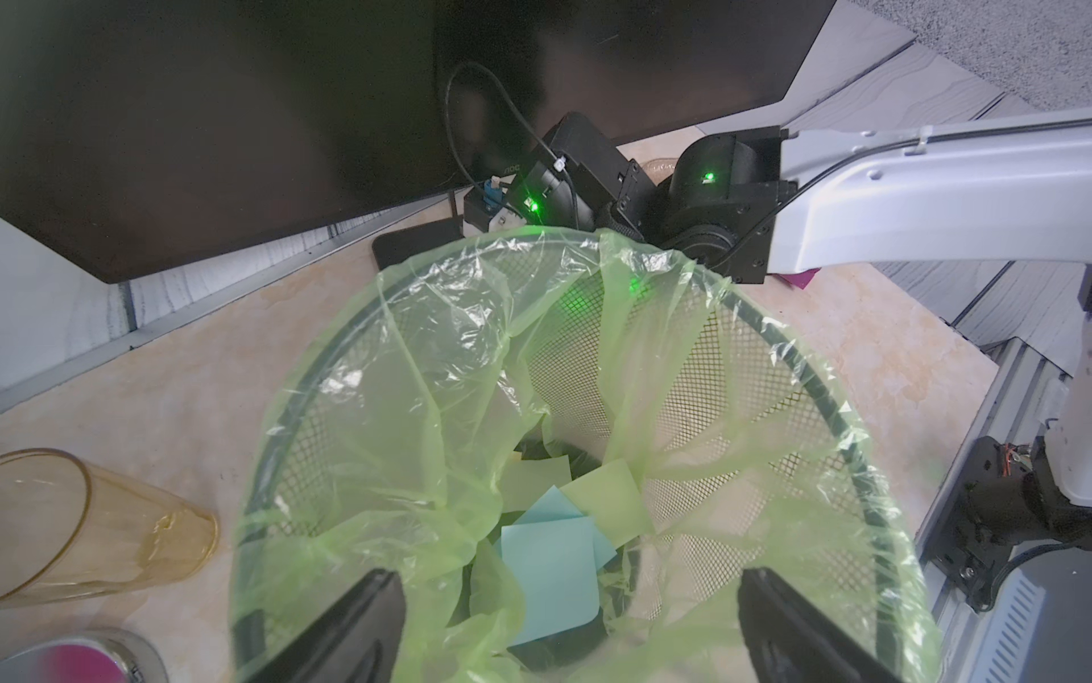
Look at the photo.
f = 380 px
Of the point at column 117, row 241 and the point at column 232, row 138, the point at column 117, row 241 is lower.
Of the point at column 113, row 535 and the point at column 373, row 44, the point at column 113, row 535 is lower.
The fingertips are thirty centimetres off the work surface.
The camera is forty centimetres above the work surface.
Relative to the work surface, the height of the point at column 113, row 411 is zero centimetres.
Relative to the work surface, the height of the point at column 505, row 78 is twenty-five centimetres.
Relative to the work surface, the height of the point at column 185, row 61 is twenty-seven centimetres.
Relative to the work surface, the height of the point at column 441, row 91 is twenty-five centimetres.
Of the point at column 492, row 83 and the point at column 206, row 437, the point at column 206, row 437 is lower.
